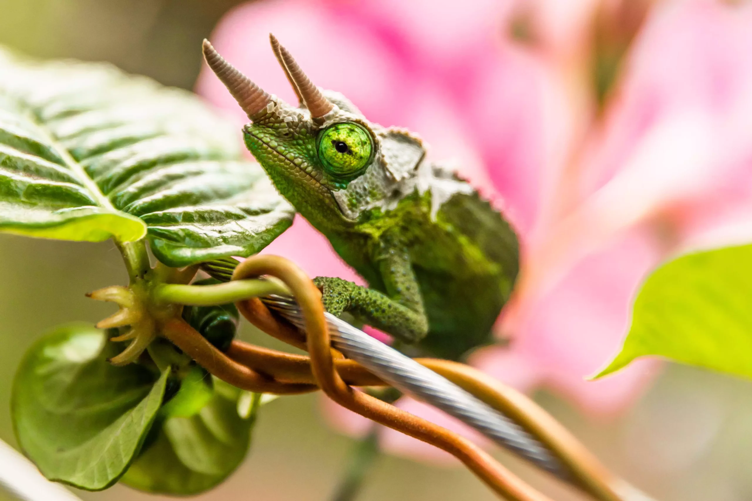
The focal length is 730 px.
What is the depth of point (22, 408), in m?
0.10
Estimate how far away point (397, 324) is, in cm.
11.7
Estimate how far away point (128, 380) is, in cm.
10.1
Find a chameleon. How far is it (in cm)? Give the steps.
Location: (381, 213)
Endpoints: (207, 41), (492, 339)
Size in the image = √((492 - 207)² + (339 - 41)²) = 412 px
Real size ≈ 7.0 cm
Distance from the camera = focal length × real size / size in the image = 730 × 7.0 / 412 = 12.4 cm
